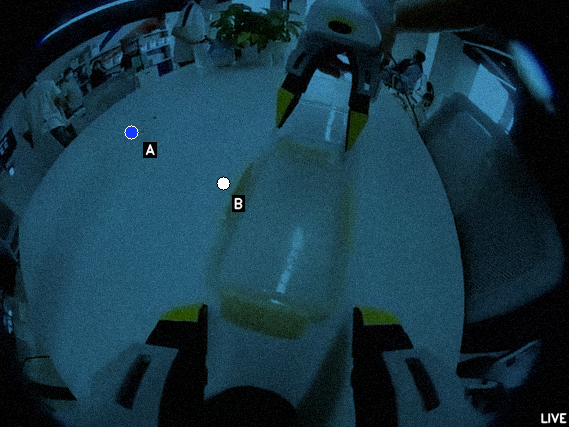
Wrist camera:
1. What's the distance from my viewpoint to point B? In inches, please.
7.9 in
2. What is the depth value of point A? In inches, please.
11.5 in
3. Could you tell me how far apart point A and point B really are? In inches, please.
12.9 in
